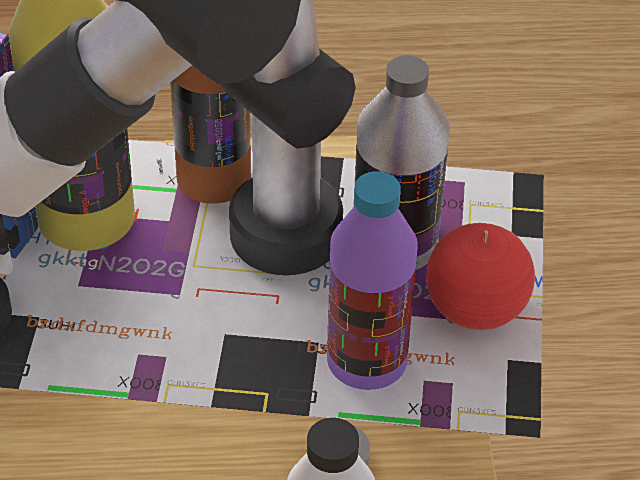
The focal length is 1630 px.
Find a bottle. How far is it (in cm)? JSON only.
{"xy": [408, 147], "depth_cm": 114.6}
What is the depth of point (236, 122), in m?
1.232
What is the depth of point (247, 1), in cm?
79.2
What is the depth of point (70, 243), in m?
1.241
